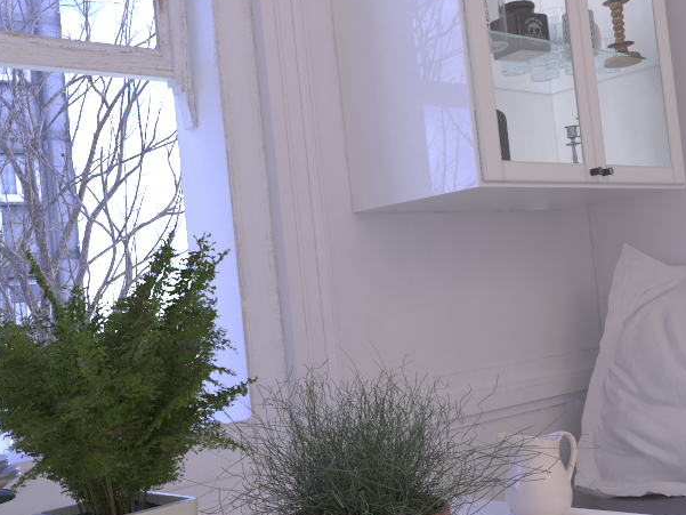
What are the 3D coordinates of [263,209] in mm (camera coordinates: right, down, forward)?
(-175, -105, 2218)

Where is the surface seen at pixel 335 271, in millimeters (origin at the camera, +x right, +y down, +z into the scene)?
(-18, 31, 2291)

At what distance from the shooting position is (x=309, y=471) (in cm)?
136

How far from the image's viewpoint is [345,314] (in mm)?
2297

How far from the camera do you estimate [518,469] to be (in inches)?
68.2

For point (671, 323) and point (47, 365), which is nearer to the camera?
point (47, 365)

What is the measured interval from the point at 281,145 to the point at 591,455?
3.86 ft

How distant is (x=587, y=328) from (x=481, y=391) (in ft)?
1.74

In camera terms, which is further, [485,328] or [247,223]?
[485,328]

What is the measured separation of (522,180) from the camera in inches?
84.2

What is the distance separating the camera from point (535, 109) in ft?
7.22

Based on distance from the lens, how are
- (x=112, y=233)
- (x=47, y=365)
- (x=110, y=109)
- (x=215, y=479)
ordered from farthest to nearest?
(x=110, y=109), (x=112, y=233), (x=215, y=479), (x=47, y=365)

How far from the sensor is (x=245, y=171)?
2197mm

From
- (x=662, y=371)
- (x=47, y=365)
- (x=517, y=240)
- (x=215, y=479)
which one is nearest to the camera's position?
(x=47, y=365)

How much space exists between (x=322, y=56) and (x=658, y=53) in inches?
34.9

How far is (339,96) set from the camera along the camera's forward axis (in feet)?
7.73

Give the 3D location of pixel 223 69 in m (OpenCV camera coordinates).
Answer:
(-0.26, -0.41, 2.19)

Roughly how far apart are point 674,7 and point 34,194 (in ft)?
7.34

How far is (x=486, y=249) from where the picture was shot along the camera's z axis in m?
2.65

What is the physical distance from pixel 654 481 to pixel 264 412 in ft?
3.37

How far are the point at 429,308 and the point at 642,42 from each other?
85cm

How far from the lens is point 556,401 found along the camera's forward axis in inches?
109

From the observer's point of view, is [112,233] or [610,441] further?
[112,233]
